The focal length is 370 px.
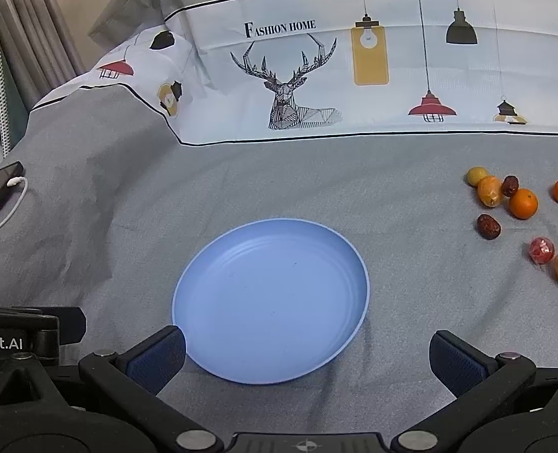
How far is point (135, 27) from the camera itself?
75.1 centimetres

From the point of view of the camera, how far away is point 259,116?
0.646 meters

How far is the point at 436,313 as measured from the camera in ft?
1.089

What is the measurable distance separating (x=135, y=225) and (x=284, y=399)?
31.8 centimetres

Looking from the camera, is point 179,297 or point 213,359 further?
point 179,297

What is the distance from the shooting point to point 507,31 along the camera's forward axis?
0.509 metres

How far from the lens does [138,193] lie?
0.524 metres

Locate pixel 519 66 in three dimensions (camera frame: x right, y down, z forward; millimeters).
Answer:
(418, -293, 525)

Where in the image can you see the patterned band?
(411, 57)

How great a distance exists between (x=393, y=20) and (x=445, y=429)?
26.31 inches

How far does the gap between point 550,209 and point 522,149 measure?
0.129 m

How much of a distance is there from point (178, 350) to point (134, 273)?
0.360 metres

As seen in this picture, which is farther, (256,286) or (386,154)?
(386,154)

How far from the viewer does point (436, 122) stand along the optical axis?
1.809 feet

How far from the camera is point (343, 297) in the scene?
363 millimetres

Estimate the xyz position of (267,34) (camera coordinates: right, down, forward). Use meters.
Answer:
(-0.027, -0.351, 0.626)

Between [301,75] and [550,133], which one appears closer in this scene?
[550,133]

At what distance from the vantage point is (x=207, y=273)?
414 millimetres
